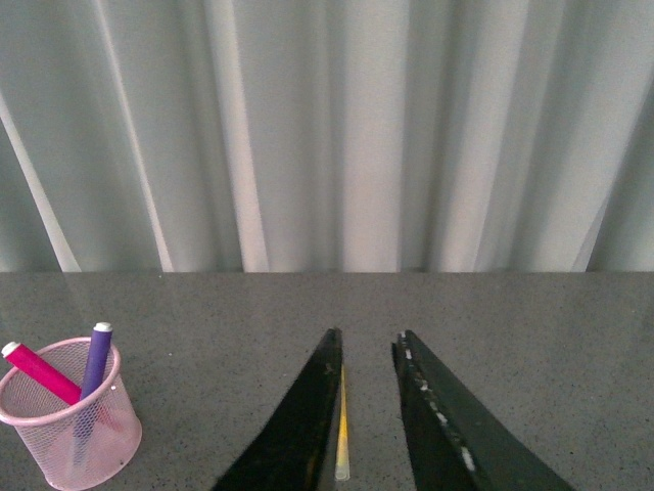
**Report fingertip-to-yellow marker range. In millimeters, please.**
301 mm

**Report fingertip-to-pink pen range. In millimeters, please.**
334 mm

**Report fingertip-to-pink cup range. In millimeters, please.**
322 mm

